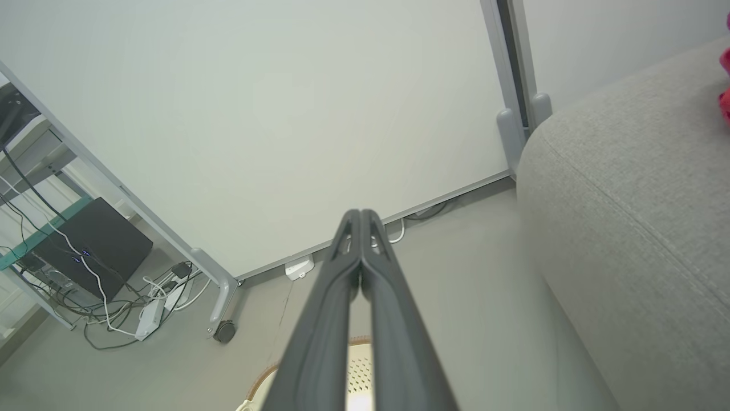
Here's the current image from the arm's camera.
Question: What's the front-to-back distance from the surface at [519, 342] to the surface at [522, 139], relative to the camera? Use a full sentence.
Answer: The surface at [522, 139] is farther from the camera than the surface at [519, 342] by 19 centimetres.

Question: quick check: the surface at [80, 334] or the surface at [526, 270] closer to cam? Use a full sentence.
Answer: In the comparison between the surface at [80, 334] and the surface at [526, 270], the closer to the camera is the surface at [526, 270].

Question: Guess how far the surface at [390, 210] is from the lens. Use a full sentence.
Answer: From the viewpoint of this photo, the surface at [390, 210] is 80 centimetres away.

